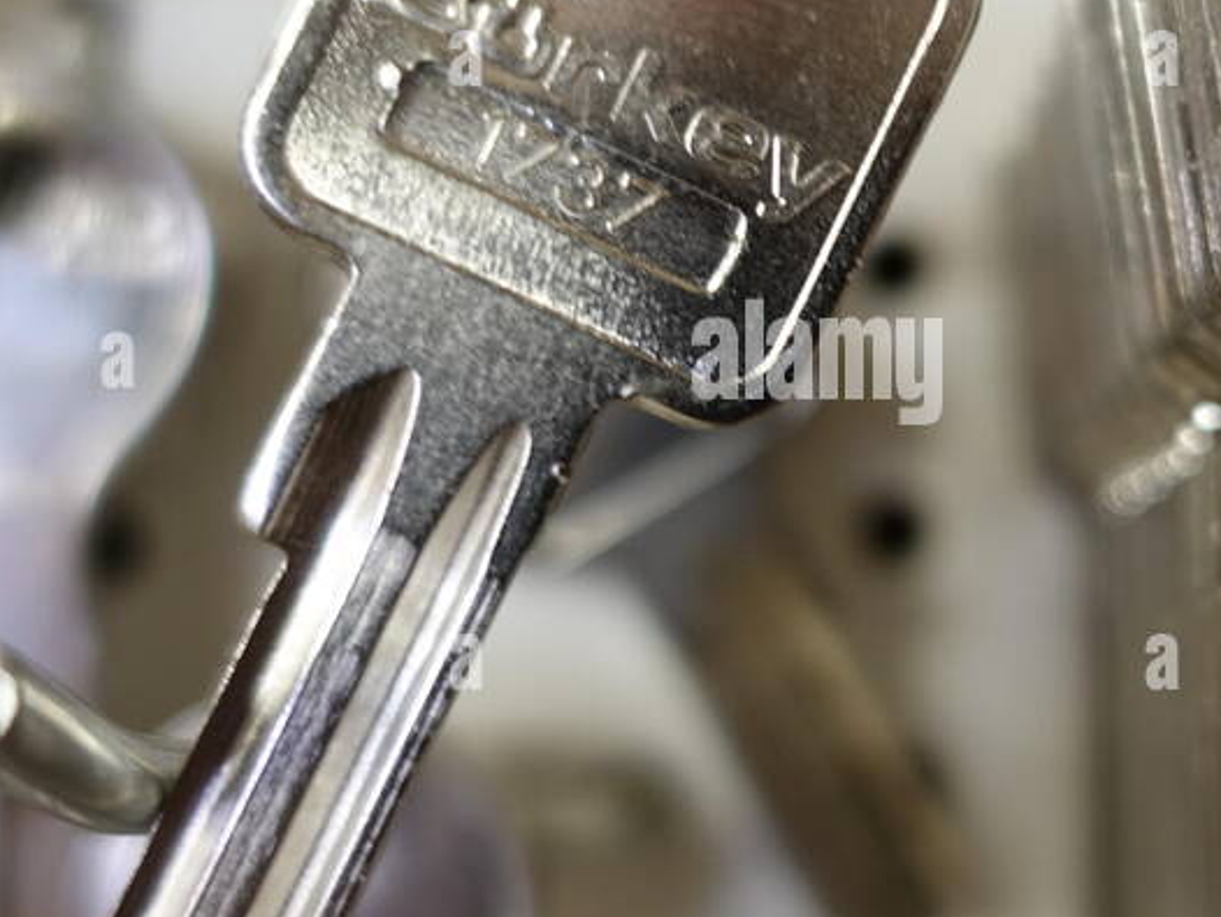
<question>If I'm looking through this camera, how far away is the shiny metal key head at x=618, y=63 (cm)? Just the number.</question>
<answer>8.8</answer>
